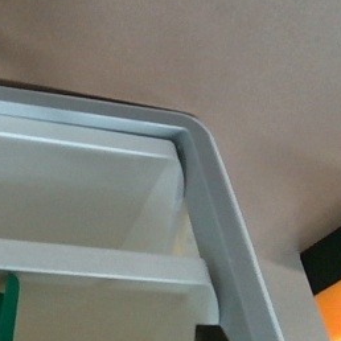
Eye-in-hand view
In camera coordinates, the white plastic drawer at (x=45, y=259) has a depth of 18 centimetres.
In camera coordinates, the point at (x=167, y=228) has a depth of 25 centimetres.
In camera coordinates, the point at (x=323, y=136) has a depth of 29 centimetres.
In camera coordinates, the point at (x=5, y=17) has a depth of 21 centimetres.
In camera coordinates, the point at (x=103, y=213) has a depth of 28 centimetres.
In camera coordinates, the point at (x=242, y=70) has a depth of 25 centimetres.
